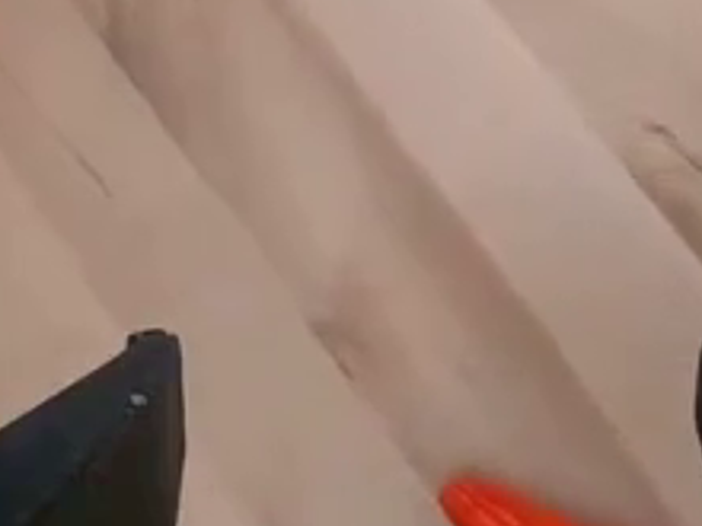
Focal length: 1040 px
The distance between the camera and pixel 250,49 comes out to 28.8 cm.
Between pixel 234,218 and pixel 30,451, the greater distance from the camera belongs to pixel 234,218.
When pixel 141,457 and pixel 100,74 are compared by distance to the camera, the closer is pixel 141,457.
From the lens, pixel 636,310 is about 26.5 cm away.
Pixel 390,447 has a depth from the camera of 27.8 cm.
